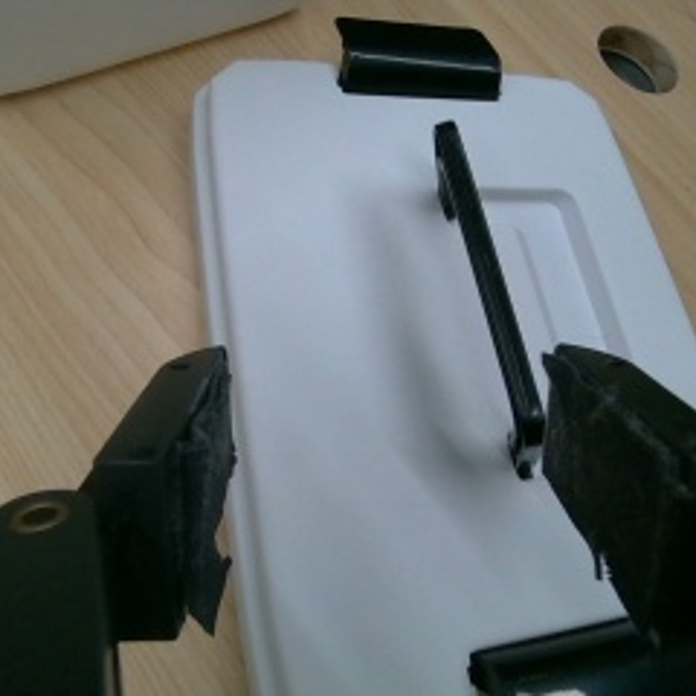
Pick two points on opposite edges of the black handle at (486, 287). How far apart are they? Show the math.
Real size ≈ 12.2 cm
Opposite edges: (440, 122), (536, 466)
Size in pixels = √((536 - 440)² + (466 - 122)²) = 357 px
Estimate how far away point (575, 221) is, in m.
0.251
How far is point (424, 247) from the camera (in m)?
0.225
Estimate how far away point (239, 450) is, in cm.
18.5
